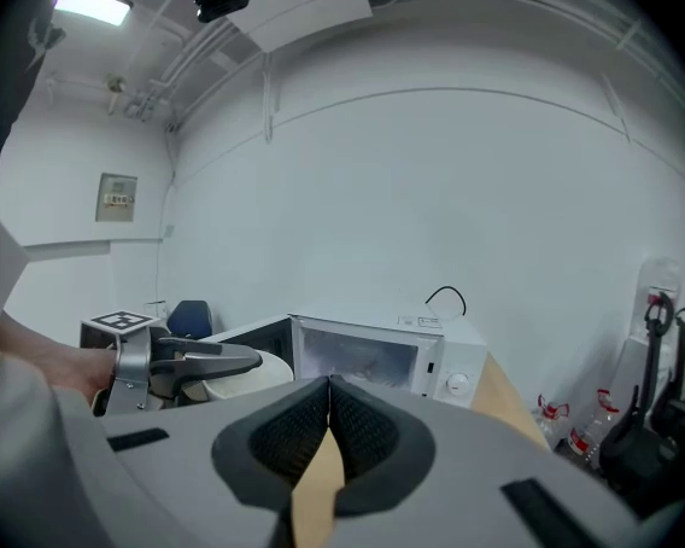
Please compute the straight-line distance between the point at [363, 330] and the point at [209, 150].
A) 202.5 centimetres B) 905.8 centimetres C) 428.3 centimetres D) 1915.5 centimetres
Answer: A
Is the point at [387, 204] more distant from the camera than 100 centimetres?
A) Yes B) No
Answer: B
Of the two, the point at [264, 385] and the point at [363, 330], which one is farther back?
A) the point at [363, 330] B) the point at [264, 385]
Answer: A
